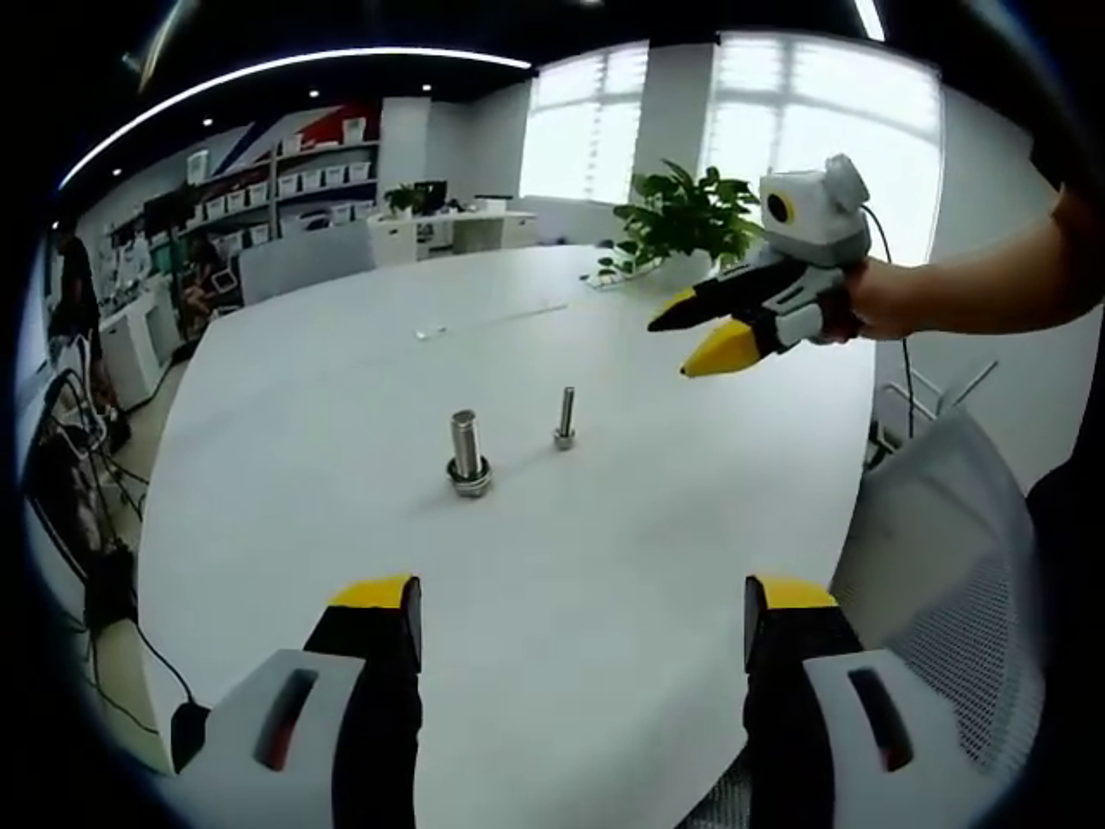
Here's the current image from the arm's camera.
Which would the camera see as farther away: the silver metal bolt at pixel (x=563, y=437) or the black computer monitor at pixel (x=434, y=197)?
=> the black computer monitor
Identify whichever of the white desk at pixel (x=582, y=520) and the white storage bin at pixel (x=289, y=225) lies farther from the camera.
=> the white storage bin
